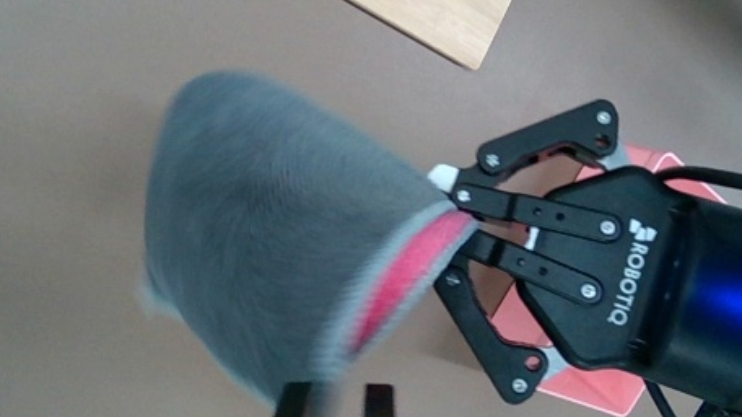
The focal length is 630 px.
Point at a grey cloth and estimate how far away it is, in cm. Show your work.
Pixel: (282, 212)
Endpoints: (194, 332), (337, 119)
Apparent size = √((337 − 194)² + (332 − 119)²) = 257 px
True size ≈ 8.1 cm
Depth = focal length × true size / apparent size = 630 × 8.1 / 257 = 19.9 cm
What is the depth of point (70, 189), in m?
0.524
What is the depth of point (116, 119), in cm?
52.2
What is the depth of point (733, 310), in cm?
19.1
